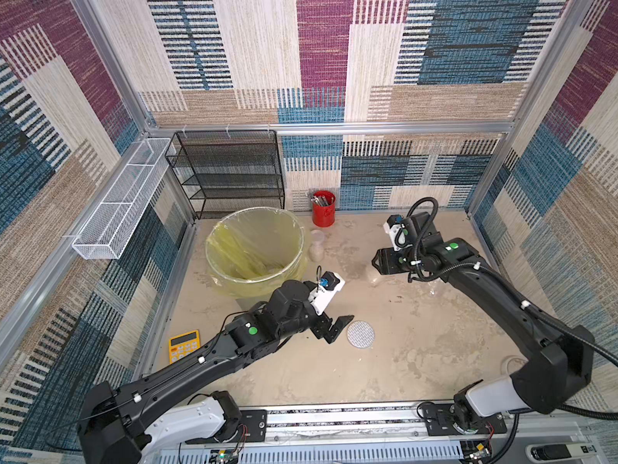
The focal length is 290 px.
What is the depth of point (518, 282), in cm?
99.7
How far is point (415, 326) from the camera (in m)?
0.922
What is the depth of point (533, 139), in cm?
90.3
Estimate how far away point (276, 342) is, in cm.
54.4
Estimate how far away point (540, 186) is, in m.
0.876
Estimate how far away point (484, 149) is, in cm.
105.3
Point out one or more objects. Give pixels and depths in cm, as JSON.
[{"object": "patterned white jar lid", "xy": [360, 334], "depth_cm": 89.3}, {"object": "small plastic jar with rice", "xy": [316, 250], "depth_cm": 104.1}, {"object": "red cup with utensils", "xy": [323, 202], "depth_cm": 105.8}]
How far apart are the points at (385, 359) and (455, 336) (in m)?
0.235
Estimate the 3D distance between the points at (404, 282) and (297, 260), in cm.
45.3
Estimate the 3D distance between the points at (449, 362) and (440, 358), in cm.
2.6
